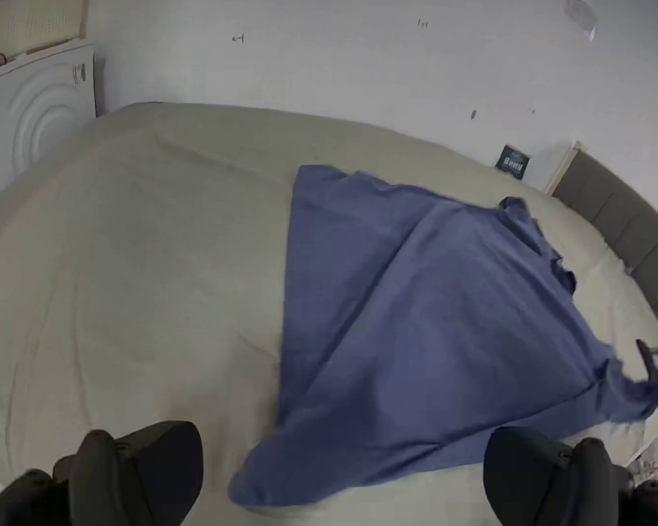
**Question:** What's nearer the camera in this picture, the point at <459, 255> or the point at <254, 351>?
**Answer:** The point at <254, 351>

**Question:** What's nearer the camera in this picture, the point at <442, 409> or the point at <409, 114>?
**Answer:** The point at <442, 409>

**Question:** What's nearer the camera in this picture, the point at <404, 471> or the point at <360, 229>?
**Answer:** The point at <404, 471>

**Question:** Need depth of the point at <344, 347> from the camera. I need it in cm.
**Answer:** Around 23.4 centimetres

